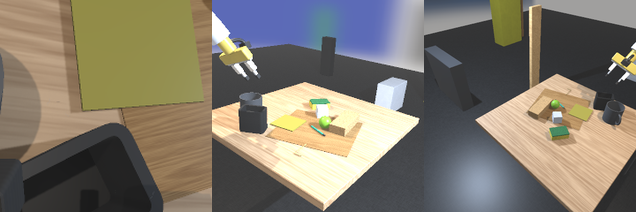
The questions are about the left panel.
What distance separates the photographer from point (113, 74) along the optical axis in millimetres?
316

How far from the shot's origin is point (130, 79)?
319 mm

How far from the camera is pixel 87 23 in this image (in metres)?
0.317

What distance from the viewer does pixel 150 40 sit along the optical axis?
0.330 metres

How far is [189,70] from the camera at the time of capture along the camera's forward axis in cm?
33.6

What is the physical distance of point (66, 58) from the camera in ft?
1.029

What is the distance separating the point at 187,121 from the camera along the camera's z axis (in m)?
0.332

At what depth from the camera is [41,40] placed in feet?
1.019

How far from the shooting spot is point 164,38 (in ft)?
1.096
